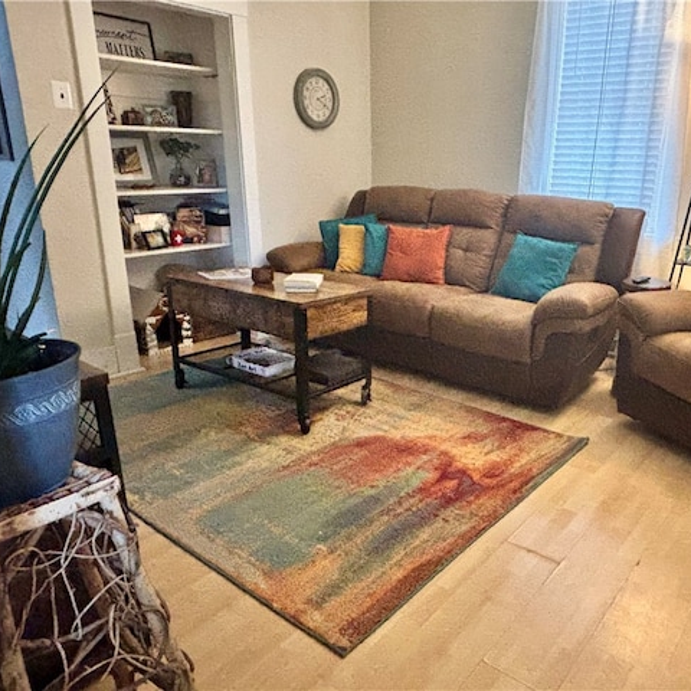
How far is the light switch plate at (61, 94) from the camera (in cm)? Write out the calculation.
Endpoints: (59, 80), (64, 109)
Real size ≈ 13.7 cm
Apparent size = sqrt((64 - 59)^2 + (109 - 80)^2) = 29 px
Focal length ≈ 600 px
Depth = focal length * real size / apparent size = 600 * 13.7 / 29 = 283.4 cm
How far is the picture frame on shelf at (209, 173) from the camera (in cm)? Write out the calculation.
Endpoints: (207, 158), (207, 187)
Real size ≈ 18.9 cm
Apparent size = 187 - 158 = 29 px
Depth = focal length * real size / apparent size = 600 * 18.9 / 29 = 391.0 cm
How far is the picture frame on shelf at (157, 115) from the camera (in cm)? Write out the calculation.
Endpoints: (144, 115), (176, 116)
Real size ≈ 19.9 cm
Apparent size = sqrt((176 - 144)^2 + (116 - 115)^2) = 32 px
Depth = focal length * real size / apparent size = 600 * 19.9 / 32 = 373.1 cm
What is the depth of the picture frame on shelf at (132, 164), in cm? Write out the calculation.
Endpoints: (132, 138), (132, 184)
Real size ≈ 28.4 cm
Apparent size = 184 - 138 = 46 px
Depth = focal length * real size / apparent size = 600 * 28.4 / 46 = 370.4 cm
